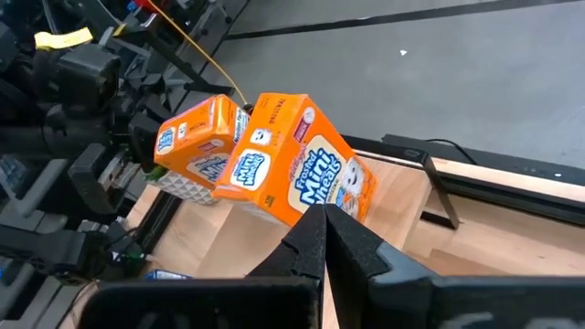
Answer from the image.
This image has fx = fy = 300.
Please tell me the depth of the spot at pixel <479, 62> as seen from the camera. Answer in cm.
I'd estimate 137.7 centimetres.
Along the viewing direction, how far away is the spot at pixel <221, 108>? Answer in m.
Roughly 0.215 metres.
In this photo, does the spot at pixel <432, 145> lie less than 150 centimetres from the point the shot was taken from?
Yep
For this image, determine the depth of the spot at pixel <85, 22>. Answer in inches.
Approximately 110.5 inches.
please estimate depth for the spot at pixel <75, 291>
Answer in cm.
Somewhere near 71.5 centimetres.
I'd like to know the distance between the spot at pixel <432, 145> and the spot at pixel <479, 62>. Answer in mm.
882 millimetres or so.
